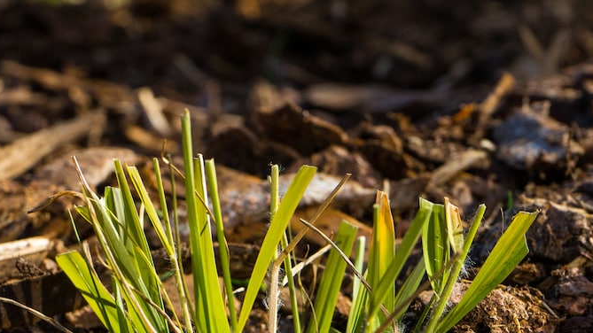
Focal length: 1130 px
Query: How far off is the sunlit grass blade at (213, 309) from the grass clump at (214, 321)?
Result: 0.4cm
